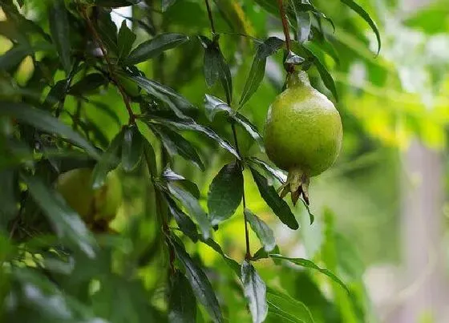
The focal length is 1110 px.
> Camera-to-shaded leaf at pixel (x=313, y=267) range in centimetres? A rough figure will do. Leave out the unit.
73
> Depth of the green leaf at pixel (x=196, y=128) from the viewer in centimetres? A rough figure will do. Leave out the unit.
69
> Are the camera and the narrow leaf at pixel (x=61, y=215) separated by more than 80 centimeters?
no
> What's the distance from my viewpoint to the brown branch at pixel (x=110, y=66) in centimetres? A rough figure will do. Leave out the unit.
73
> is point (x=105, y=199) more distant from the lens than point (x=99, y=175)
yes
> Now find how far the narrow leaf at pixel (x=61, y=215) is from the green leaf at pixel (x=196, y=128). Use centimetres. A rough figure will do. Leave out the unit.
14
